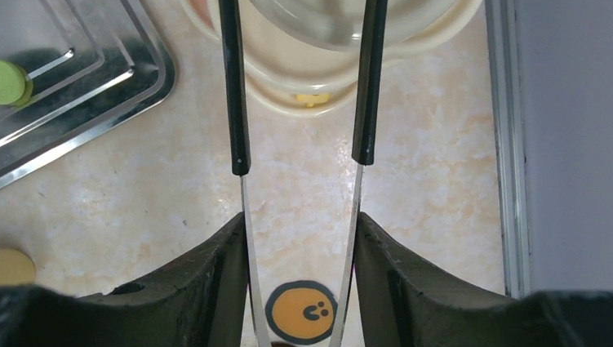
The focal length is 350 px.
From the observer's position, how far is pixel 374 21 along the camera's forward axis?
120mm

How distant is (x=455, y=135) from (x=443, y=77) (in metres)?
0.069

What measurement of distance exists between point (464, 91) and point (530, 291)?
0.286m

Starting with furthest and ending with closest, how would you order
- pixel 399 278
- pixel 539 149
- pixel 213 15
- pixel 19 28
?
pixel 539 149
pixel 19 28
pixel 213 15
pixel 399 278

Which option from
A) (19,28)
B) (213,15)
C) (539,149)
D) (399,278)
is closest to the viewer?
(399,278)

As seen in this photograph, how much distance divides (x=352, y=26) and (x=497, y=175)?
1.160 feet

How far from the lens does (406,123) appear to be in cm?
40.8

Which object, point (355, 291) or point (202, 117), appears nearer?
point (202, 117)

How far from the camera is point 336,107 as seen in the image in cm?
38.2

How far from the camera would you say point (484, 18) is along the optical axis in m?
0.397

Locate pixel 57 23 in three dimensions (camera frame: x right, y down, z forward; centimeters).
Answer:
(-25.8, -15.6, 36.5)

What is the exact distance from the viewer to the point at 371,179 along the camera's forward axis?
41.4cm

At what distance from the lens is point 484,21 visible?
39.7cm

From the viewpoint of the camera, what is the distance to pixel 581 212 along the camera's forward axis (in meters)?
0.378

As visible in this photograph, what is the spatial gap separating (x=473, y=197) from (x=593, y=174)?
0.120 metres

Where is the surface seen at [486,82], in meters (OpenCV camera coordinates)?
(0.211, -0.107, 0.408)

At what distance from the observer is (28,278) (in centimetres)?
38.5

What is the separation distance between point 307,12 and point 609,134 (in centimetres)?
34.4

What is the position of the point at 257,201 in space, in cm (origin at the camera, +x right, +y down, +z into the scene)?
(-5.6, 3.2, 40.8)

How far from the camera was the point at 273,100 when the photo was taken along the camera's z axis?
14.94 inches

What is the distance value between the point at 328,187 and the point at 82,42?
0.306m

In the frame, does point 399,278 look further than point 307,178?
No

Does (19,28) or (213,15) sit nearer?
(213,15)
